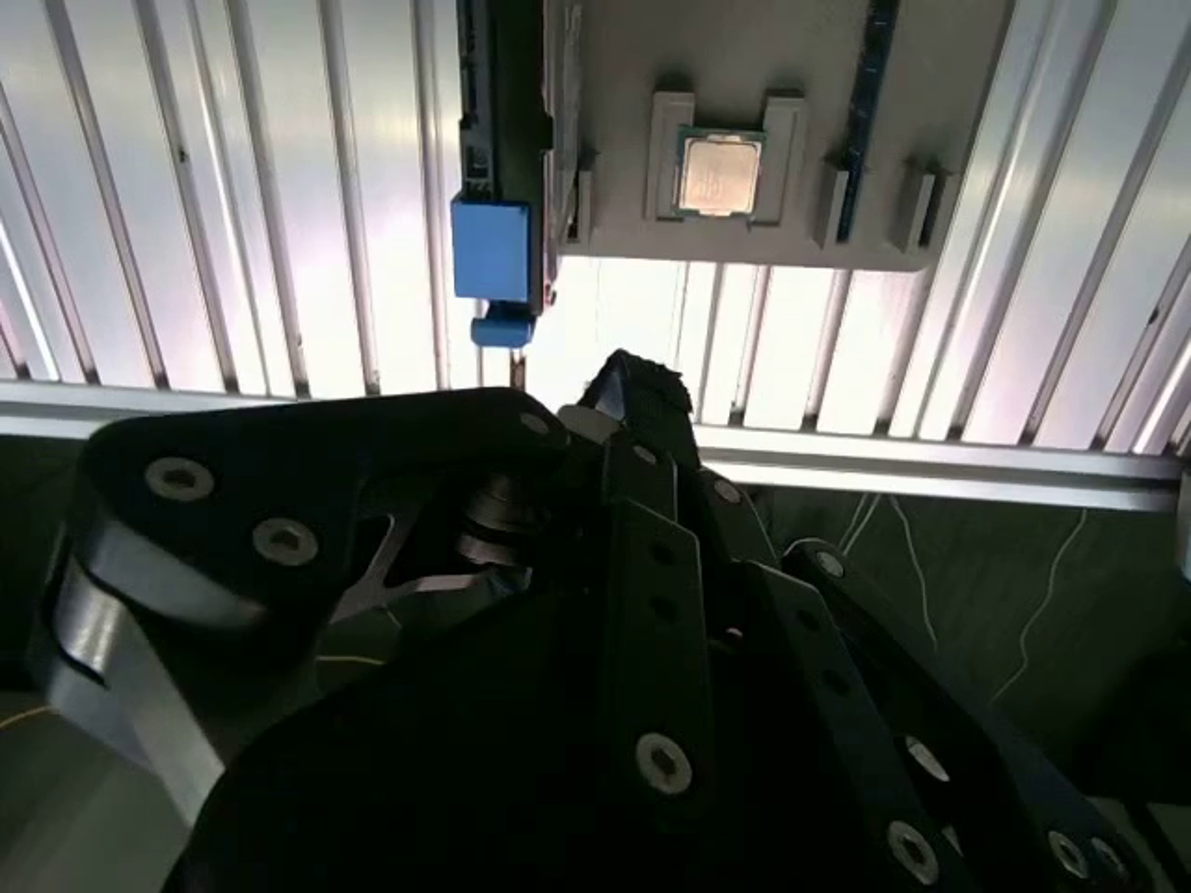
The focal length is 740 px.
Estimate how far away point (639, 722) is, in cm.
6.7
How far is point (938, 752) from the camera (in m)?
0.094
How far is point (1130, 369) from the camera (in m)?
0.383
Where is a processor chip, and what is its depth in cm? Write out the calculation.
Pixel: (721, 162)
Opposite edges: (715, 214), (722, 132)
Size in the image = √((722 − 715)² + (214 − 132)²) = 82 px
Physical size ≈ 3.4 cm
Depth = focal length × physical size / size in the image = 740 × 3.4 / 82 = 30.7 cm
